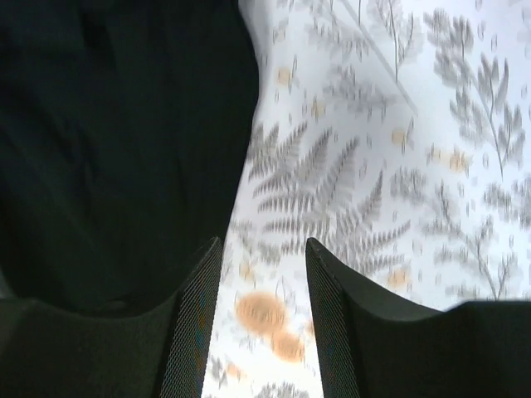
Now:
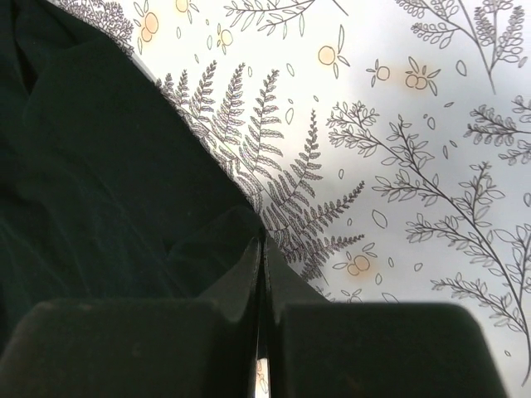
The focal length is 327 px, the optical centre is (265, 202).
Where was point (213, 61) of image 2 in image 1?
[306, 123]
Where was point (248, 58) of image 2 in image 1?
[336, 127]
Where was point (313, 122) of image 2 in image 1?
[380, 179]
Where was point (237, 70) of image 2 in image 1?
[326, 134]
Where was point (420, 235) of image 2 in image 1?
[442, 260]
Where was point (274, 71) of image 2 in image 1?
[356, 140]
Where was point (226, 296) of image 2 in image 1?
on the gripper
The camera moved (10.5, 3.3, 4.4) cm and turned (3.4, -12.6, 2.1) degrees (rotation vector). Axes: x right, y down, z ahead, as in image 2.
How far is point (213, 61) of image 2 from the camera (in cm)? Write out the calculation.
In image 1: (306, 123)
Lens distortion: small
Corrected for the turn = (306, 123) rotated by (-3.4, 12.6, -2.1) degrees = (379, 137)
Parallax in x = 379 - 213 = 166 px
Pixels from centre = 379 - 265 = 114 px
Depth = (focal length * move right - pixels from centre * move ahead) / parallax = (327 * 10.5 - 114 * 4.4) / 166 = (3433.5 - 501.6) / 166 = 2931.9 / 166 = 17.7 cm
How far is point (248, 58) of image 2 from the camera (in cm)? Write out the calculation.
In image 1: (336, 127)
Lens distortion: small
Corrected for the turn = (336, 127) rotated by (-3.4, 12.6, -2.1) degrees = (412, 138)
Parallax in x = 412 - 248 = 164 px
Pixels from centre = 412 - 265 = 147 px
Depth = (focal length * move right - pixels from centre * move ahead) / parallax = (327 * 10.5 - 147 * 4.4) / 164 = (3433.5 - 646.8) / 164 = 2786.7 / 164 = 17.0 cm
